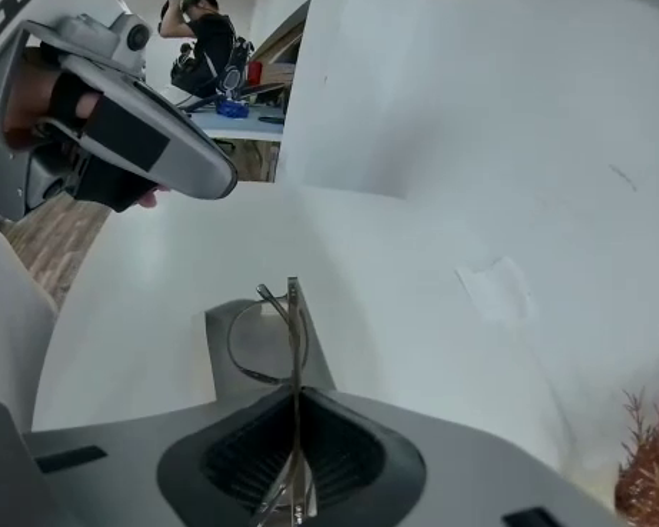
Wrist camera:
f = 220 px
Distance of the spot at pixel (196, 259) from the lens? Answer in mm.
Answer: About 221 mm
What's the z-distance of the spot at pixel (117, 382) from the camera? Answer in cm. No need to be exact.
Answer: About 11 cm
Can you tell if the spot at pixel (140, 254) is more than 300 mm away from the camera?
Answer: Nope
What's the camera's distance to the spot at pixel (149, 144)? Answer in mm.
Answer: About 75 mm
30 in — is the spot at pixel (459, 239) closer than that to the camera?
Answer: Yep
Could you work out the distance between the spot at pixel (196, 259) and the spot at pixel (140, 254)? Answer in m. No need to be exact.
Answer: About 0.07 m
